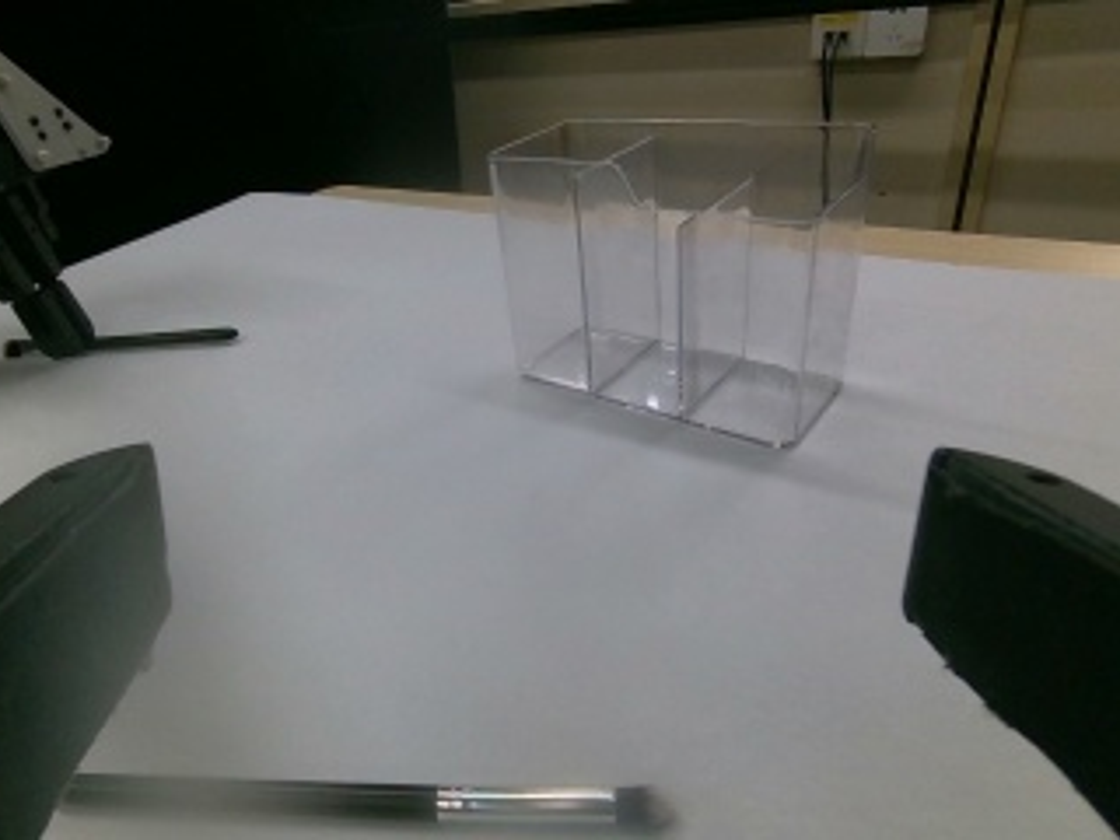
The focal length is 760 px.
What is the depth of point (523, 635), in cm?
22.0
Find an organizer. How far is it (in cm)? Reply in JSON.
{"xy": [680, 222], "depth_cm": 25.6}
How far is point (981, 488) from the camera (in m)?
0.081
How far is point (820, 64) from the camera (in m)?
1.312
